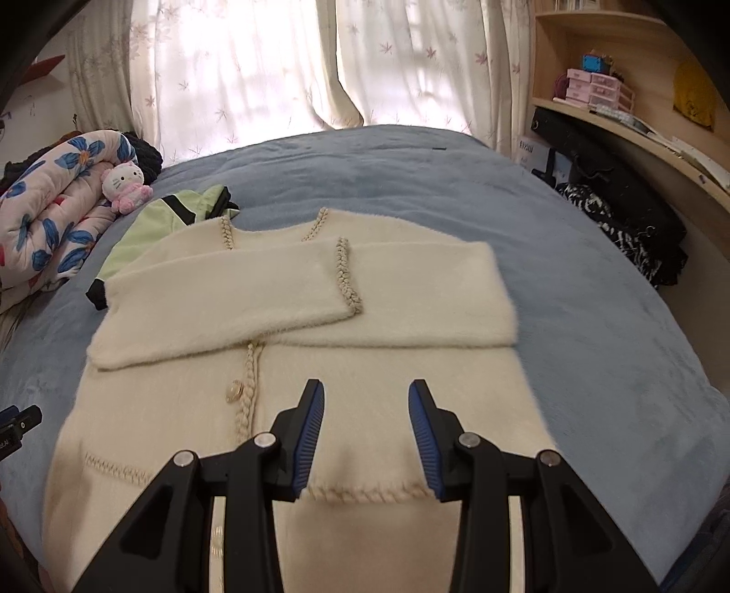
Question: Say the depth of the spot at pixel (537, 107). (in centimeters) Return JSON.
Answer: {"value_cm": 75.8}

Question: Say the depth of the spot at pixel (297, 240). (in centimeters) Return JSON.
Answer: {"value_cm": 40.7}

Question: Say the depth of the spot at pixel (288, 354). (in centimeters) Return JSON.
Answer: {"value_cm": 26.0}

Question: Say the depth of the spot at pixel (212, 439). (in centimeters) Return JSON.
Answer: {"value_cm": 19.3}

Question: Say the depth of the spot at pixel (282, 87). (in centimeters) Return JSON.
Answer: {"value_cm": 87.8}

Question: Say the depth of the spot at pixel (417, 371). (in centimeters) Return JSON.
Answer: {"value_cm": 24.3}

